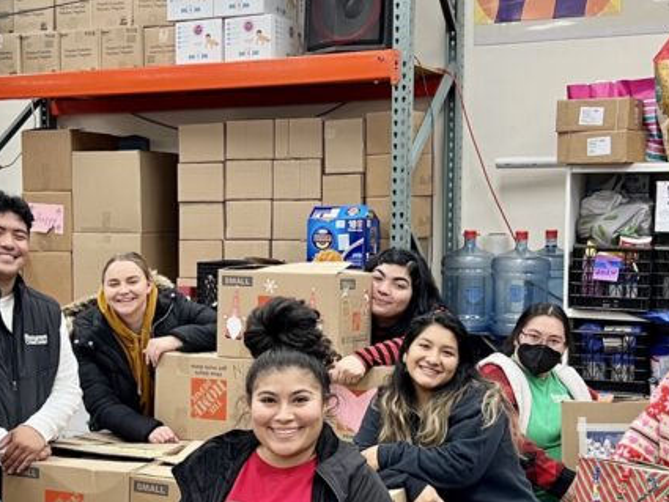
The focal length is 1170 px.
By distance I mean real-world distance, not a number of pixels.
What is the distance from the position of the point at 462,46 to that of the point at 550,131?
62 cm

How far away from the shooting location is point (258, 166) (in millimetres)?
5449

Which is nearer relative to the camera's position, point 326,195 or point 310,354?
point 310,354

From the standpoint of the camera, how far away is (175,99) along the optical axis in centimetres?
615

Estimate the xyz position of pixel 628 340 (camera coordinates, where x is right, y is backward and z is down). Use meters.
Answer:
(1.26, -5.19, 0.39)

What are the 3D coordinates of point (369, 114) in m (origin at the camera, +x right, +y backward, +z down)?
(0.15, -5.56, -0.64)

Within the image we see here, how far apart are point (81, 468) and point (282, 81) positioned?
2546 mm

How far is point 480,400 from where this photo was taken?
9.87 ft

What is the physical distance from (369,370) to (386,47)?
2.00 m

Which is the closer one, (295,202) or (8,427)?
(8,427)

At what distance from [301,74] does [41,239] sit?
167 centimetres

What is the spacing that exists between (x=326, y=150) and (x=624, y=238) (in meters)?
1.34

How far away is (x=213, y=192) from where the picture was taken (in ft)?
18.1

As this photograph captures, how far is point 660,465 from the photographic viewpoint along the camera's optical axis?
287 centimetres

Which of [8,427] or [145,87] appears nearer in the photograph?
[8,427]

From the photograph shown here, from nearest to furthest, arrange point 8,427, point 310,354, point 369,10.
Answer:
point 310,354 → point 8,427 → point 369,10

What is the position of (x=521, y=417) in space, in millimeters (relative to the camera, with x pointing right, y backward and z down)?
(554, -3531, 501)

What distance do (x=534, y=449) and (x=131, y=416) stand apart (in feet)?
3.94

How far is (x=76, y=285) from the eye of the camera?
5.71 m

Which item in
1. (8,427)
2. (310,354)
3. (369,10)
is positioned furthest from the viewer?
(369,10)

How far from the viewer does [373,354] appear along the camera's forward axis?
353 cm

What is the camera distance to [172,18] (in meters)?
5.38

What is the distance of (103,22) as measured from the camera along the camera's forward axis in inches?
217
